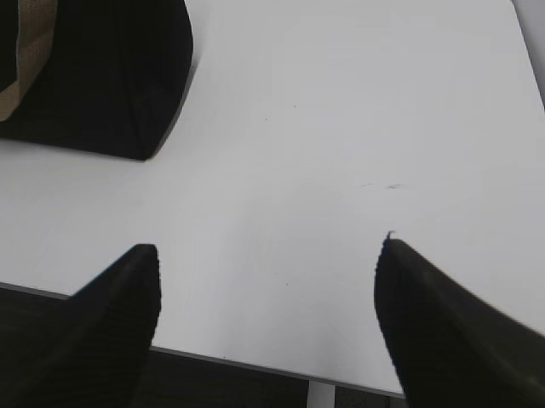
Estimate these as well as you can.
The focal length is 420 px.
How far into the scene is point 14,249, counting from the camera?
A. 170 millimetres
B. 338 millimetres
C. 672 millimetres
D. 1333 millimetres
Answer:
B
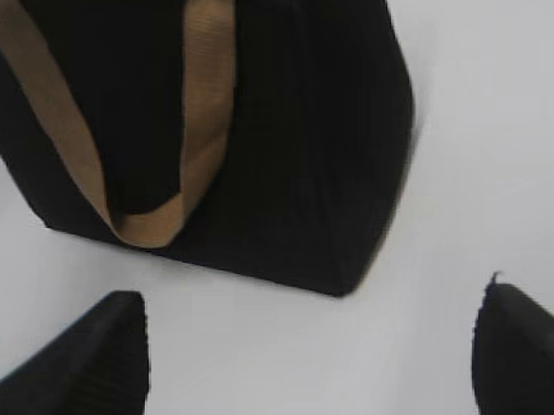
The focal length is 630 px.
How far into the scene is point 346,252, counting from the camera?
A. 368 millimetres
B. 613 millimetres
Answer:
A
